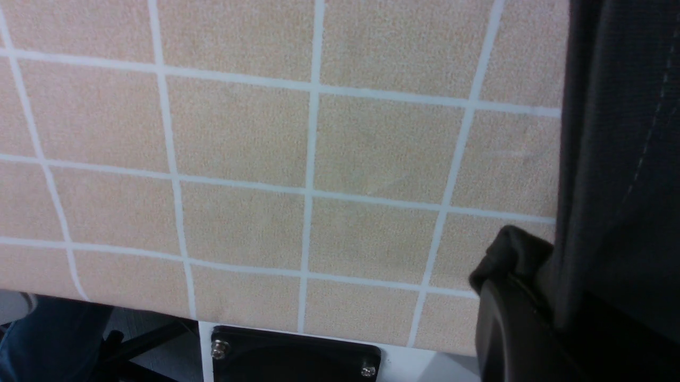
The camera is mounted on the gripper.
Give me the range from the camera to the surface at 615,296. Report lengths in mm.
about 169 mm

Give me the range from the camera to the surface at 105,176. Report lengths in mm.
about 175 mm

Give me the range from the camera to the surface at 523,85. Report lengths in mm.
about 142 mm

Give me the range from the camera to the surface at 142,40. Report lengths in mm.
about 145 mm

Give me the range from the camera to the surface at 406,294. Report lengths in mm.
about 195 mm

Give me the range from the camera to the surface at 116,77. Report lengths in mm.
about 152 mm

